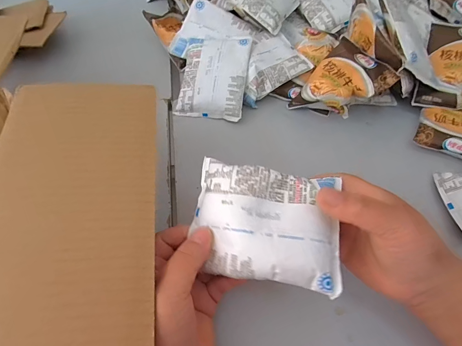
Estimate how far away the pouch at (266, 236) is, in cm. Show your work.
Edge pixels: (190, 226), (339, 250)
Physical span ≈ 12.4 cm
Span in pixels = √((339 - 190)² + (250 - 226)²) = 151 px
Focal length ≈ 320 px
Depth = focal length · physical span / span in pixels = 320 · 12.4 / 151 = 26.3 cm
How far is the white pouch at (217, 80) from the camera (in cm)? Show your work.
Edge pixels: (217, 38), (206, 117)
Physical span ≈ 11.3 cm
Span in pixels = √((217 - 206)² + (117 - 38)²) = 80 px
Depth = focal length · physical span / span in pixels = 320 · 11.3 / 80 = 45.2 cm
